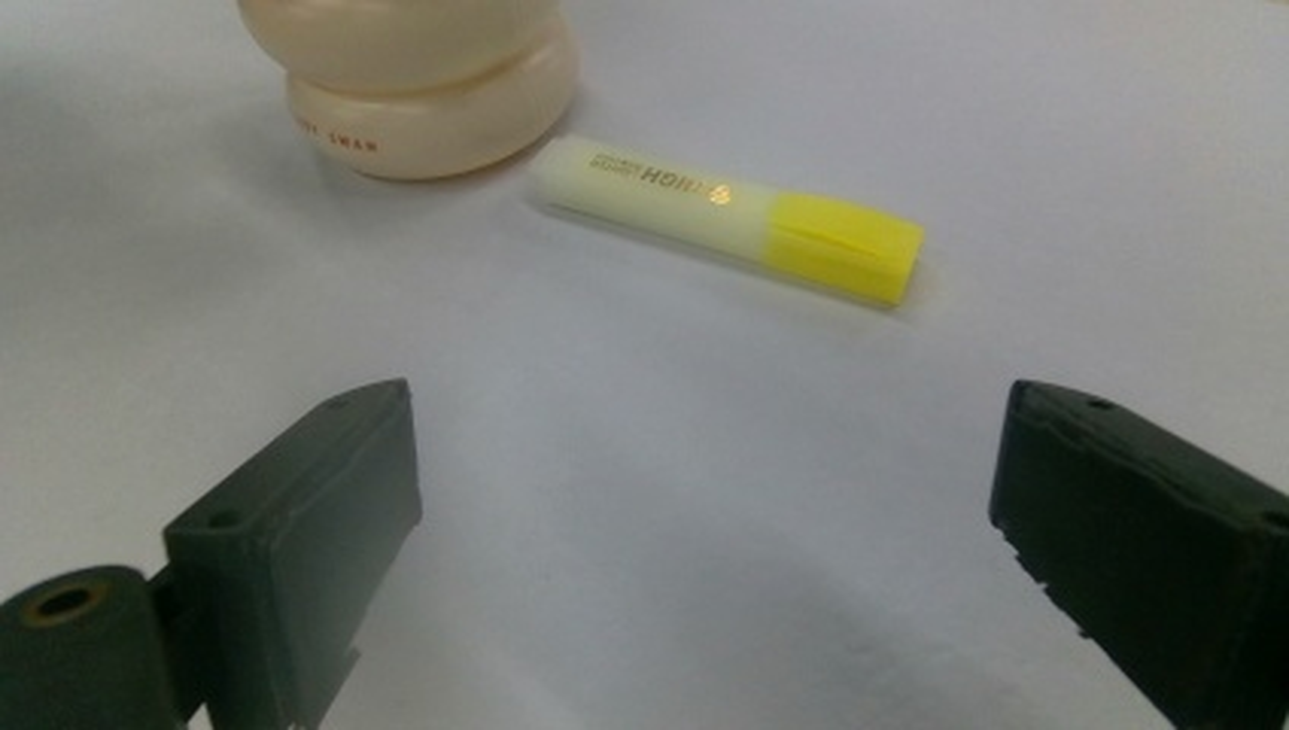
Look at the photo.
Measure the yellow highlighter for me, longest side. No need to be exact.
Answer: I'd guess 12 cm.
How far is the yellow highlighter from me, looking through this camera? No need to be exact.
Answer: I'd say 18 cm.
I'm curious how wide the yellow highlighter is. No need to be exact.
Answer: 2 cm wide.
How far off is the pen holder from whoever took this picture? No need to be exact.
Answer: Roughly 20 cm from the viewpoint.
